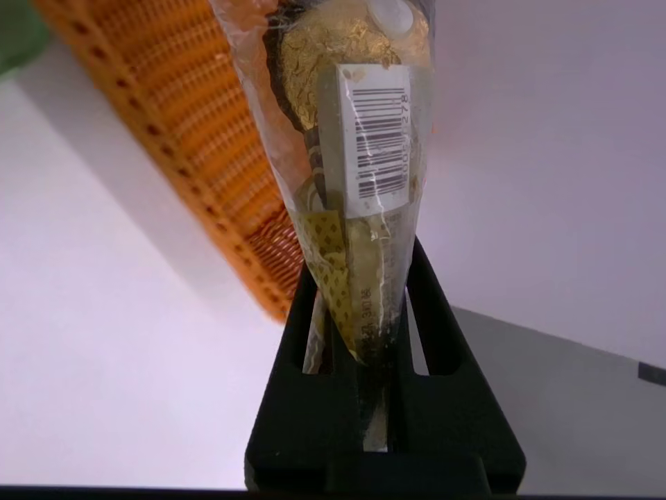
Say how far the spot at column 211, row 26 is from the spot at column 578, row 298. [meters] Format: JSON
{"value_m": 0.388}
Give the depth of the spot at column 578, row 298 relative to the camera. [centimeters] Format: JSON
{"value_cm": 42.5}
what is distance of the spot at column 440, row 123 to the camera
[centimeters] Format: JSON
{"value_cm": 36.9}
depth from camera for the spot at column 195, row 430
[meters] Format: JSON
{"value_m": 0.364}
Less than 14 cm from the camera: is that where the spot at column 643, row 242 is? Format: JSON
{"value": false}
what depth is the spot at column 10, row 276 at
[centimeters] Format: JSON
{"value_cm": 25.1}
